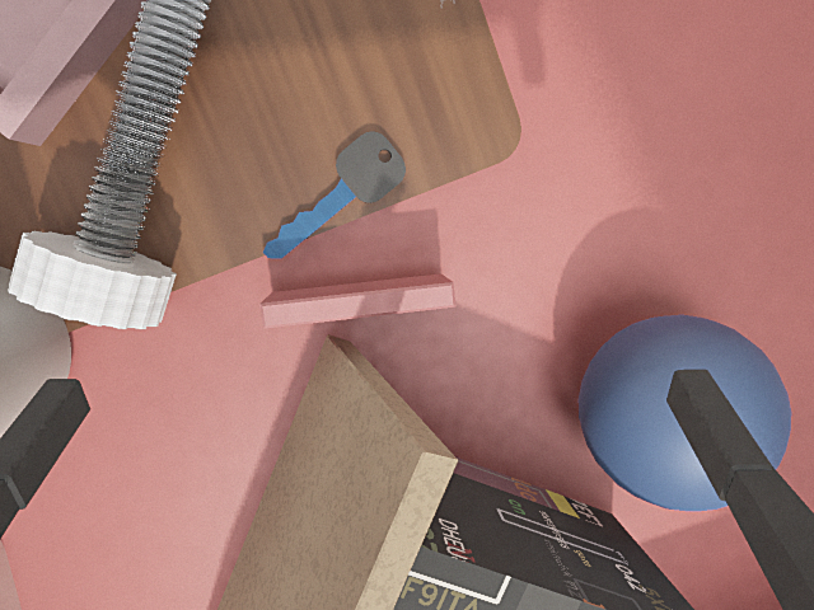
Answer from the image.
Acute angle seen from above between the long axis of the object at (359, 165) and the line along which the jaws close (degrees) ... 38
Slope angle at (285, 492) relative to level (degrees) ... 72
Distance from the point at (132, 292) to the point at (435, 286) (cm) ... 8.0
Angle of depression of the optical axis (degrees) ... 80
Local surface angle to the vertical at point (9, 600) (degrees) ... 0
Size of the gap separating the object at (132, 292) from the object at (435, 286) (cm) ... 2.5
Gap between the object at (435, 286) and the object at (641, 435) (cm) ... 4.5
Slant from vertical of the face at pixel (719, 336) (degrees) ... 26
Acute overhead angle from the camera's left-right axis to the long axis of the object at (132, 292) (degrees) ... 71
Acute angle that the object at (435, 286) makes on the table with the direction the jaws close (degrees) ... 5
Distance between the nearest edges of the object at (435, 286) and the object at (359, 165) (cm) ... 1.0
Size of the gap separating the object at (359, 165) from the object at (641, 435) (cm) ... 7.9
